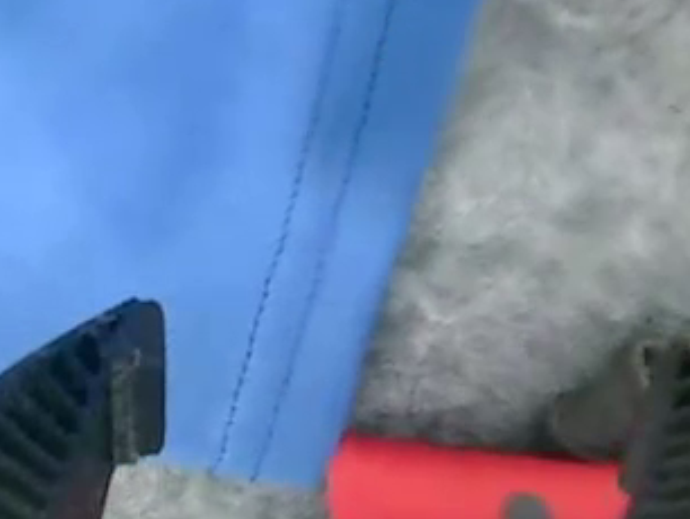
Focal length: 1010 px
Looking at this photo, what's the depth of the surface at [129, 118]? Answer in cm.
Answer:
~15.6 centimeters
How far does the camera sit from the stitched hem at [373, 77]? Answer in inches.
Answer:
~6.1 inches
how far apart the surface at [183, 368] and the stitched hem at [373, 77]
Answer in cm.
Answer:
~6.3 centimeters
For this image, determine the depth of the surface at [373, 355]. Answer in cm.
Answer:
~18.2 centimeters
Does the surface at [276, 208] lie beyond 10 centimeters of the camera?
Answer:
yes
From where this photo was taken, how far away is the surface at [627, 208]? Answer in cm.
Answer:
~17.1 centimeters
